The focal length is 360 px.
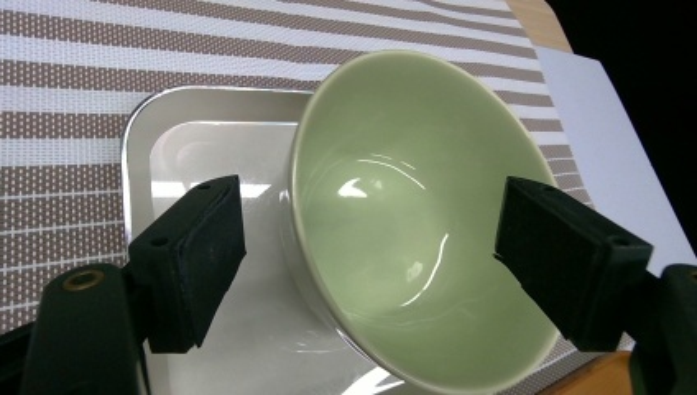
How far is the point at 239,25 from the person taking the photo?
0.622ft

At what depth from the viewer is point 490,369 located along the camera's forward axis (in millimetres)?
115

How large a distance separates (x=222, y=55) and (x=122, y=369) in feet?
0.544

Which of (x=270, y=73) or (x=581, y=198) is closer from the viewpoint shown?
(x=270, y=73)

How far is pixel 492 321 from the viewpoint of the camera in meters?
0.141

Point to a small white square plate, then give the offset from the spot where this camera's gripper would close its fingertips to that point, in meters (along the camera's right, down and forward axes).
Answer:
(189, 140), offset (-0.074, -0.020, 0.049)

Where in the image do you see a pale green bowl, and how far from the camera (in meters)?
(411, 223), 0.192 meters

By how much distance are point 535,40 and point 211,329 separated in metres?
0.397

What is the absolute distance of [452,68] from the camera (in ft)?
0.486

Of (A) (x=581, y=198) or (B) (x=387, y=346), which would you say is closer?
(B) (x=387, y=346)

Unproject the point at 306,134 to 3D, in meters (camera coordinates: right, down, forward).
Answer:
(-0.013, -0.020, 0.112)

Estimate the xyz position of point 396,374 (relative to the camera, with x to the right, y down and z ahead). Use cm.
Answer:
(1.3, 4.7, 9.5)

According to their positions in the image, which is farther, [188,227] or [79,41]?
[79,41]

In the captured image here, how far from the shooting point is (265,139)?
0.172 metres

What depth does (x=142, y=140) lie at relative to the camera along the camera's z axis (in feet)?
0.459

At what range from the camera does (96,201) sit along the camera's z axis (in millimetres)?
136

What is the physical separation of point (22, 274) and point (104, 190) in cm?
3.7

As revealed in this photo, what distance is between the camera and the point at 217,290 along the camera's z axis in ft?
0.287

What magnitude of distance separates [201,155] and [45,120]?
57 millimetres
